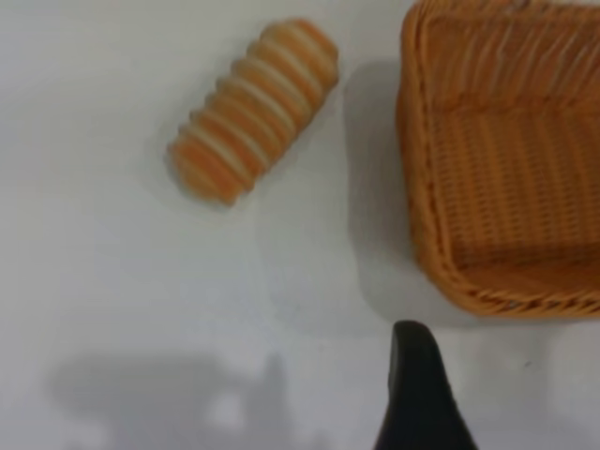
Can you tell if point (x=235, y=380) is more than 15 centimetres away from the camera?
yes
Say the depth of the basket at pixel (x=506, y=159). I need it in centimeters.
About 37.7 centimetres.
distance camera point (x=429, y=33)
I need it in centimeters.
Around 33.4 centimetres.
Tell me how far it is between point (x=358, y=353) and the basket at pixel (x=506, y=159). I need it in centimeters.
About 16.2 centimetres, straight-line.
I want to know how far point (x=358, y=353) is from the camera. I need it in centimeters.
The camera is 32.6 centimetres from point (x=358, y=353).
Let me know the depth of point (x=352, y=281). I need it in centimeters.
The depth is 33.9 centimetres.
